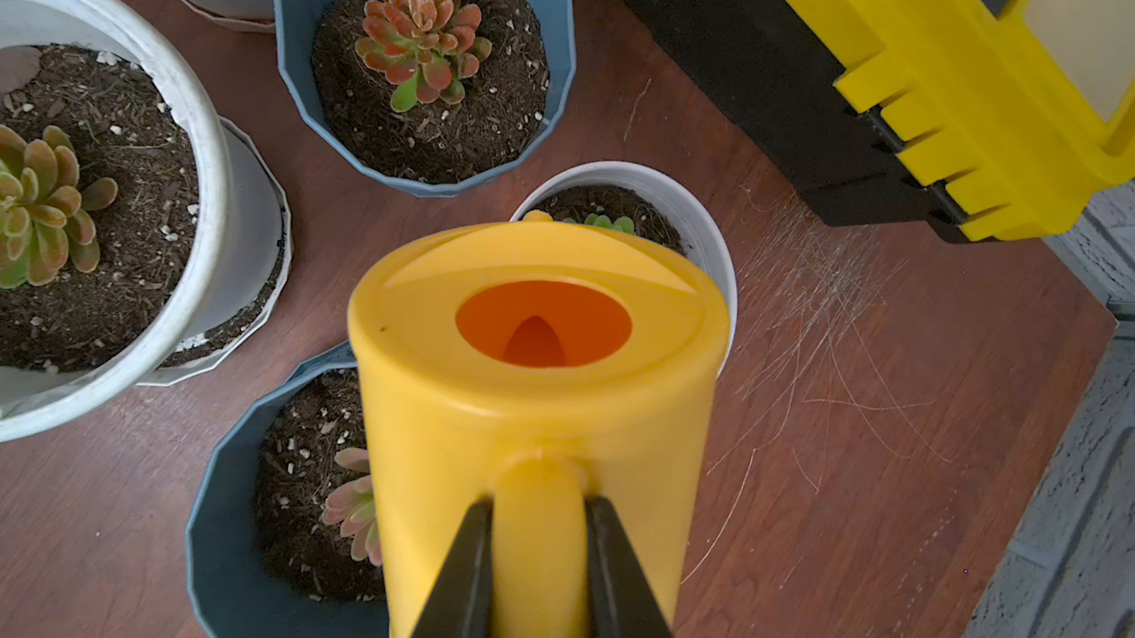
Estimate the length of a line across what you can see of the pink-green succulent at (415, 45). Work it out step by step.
Physical size ≈ 5.9 cm
Edges: (376, 71), (478, 6)
Size in the image = √((478 - 376)² + (71 - 6)²) = 121 px
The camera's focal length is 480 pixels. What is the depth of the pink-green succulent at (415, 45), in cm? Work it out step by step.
Distance = focal length · physical size / size in the image = 480 · 5.9 / 121 = 23.4 cm
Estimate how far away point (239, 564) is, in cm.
22.7
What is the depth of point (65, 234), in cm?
20.9
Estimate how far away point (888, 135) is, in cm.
26.1
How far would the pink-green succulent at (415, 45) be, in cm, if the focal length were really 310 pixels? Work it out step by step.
Distance = focal length · physical size / size in the image = 310 · 5.9 / 121 = 15.1 cm
